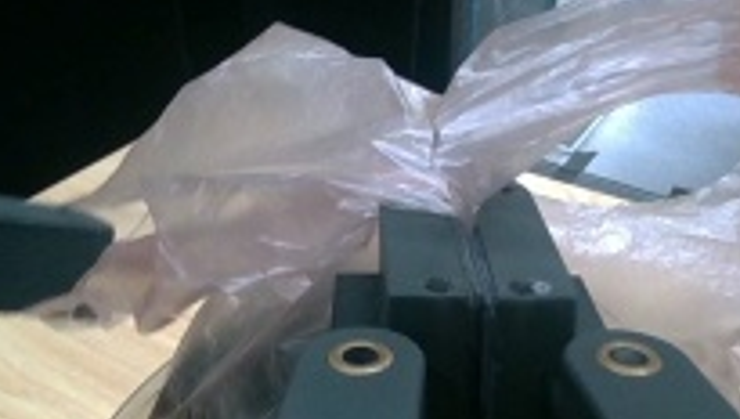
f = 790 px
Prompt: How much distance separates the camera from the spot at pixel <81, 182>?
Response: 56.6 cm or so.

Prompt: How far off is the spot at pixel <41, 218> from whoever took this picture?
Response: It's about 16.2 cm away.

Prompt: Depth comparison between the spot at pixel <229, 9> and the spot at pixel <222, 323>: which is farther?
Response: The spot at pixel <229, 9> is more distant.

